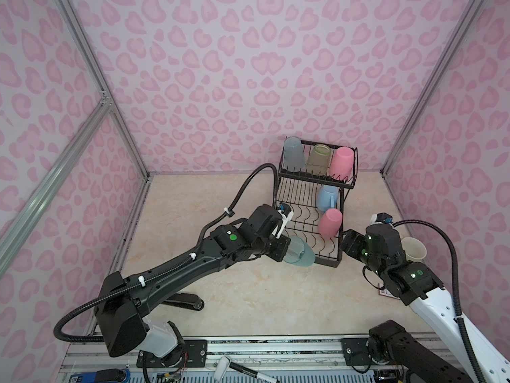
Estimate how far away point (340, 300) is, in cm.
85.1
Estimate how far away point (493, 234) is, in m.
0.73
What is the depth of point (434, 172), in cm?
95.7
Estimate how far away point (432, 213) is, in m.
0.97
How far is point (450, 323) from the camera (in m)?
0.46
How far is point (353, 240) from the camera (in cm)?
70.0
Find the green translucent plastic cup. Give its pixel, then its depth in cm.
(316, 165), 93.8 cm
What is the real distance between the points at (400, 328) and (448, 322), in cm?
23.3
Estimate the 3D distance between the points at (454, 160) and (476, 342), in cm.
63.8
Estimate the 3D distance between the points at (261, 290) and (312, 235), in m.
0.29
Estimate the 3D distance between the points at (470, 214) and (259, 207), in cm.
71.9
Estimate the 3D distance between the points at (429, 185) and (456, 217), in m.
0.17
